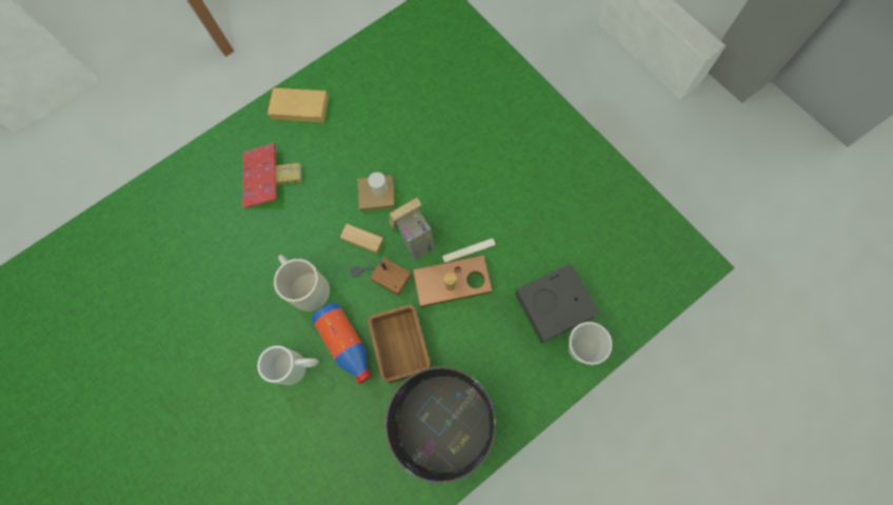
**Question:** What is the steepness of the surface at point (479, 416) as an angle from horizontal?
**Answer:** 0 degrees.

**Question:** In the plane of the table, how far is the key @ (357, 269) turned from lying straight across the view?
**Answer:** 12 degrees.

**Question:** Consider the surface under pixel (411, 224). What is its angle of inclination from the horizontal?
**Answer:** 0 degrees.

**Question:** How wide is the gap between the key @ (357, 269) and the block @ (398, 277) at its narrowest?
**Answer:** 0.9 cm.

